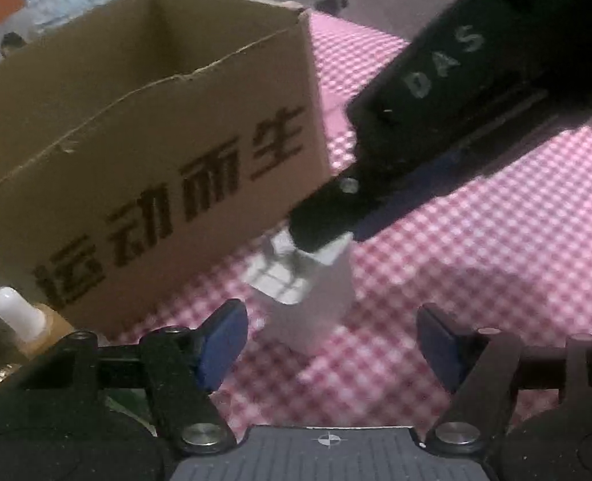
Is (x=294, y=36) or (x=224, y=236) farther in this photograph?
(x=224, y=236)

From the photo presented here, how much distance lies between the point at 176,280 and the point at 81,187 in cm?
8.0

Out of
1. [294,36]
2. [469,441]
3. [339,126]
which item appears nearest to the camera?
[469,441]

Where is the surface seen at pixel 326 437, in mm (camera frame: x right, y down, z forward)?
(5, 34, 68)

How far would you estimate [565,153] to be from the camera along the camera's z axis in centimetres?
23.5

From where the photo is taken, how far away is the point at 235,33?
0.763 ft

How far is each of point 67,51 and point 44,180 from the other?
0.21 meters

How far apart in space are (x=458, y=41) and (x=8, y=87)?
0.34 metres

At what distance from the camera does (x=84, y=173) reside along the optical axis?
158 millimetres

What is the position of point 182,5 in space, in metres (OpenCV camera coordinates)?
(-0.086, -0.168, 0.271)

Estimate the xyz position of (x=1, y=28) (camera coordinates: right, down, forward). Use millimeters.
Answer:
(-748, -500, 785)

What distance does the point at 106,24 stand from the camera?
11.69 inches

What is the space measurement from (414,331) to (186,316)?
112 millimetres

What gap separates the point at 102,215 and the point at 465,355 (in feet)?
0.50

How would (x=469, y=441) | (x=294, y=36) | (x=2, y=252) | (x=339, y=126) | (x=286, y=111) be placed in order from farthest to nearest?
(x=339, y=126), (x=286, y=111), (x=294, y=36), (x=2, y=252), (x=469, y=441)

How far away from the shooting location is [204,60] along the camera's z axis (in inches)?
11.69

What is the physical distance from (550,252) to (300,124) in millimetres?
145

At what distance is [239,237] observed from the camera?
0.24 m

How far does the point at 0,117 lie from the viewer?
28.2 centimetres

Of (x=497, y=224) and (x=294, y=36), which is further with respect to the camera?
(x=497, y=224)

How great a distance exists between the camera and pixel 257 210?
0.768ft

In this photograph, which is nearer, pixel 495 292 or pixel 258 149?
pixel 495 292

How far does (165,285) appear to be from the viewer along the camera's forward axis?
22.2 cm
